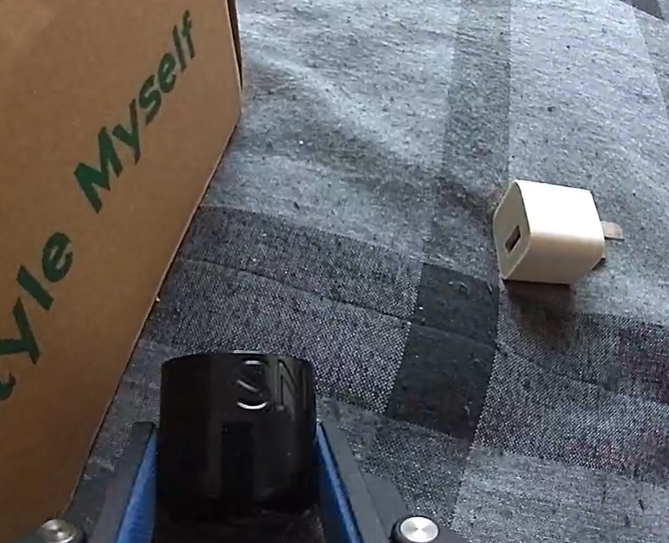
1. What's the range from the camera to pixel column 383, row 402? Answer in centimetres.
13.8 cm.
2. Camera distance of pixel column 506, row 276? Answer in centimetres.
15.8 cm.
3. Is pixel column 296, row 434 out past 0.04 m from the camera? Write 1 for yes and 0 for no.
1
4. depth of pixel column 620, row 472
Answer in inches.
5.0 in.
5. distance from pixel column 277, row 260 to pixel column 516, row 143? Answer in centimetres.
10.9 cm.
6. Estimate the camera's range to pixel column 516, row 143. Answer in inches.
7.4 in.
